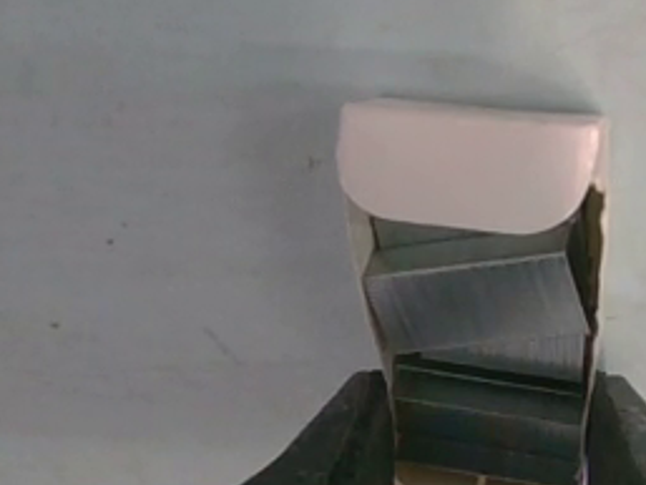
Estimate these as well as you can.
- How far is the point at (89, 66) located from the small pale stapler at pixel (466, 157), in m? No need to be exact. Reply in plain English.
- In the real scene, the point at (89, 66) and the small pale stapler at pixel (466, 157) are separated by 0.05 metres, point to point.
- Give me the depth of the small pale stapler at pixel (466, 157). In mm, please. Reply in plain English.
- The depth of the small pale stapler at pixel (466, 157) is 114 millimetres.
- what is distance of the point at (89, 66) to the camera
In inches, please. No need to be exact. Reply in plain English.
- From the viewpoint of this photo, the point at (89, 66) is 6 inches away.
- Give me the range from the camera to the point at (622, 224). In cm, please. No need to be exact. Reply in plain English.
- The point at (622, 224) sits 13 centimetres from the camera.
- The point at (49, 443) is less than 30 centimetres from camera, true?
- Yes
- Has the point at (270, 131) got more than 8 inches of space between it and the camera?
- No
